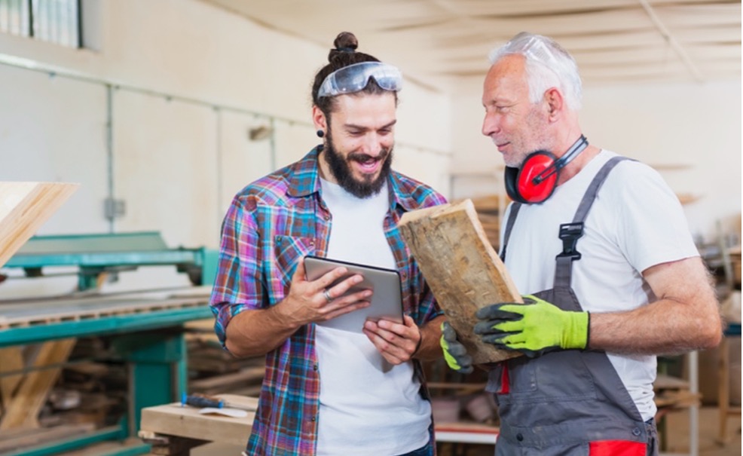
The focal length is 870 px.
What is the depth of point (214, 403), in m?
3.02
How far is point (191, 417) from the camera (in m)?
2.85
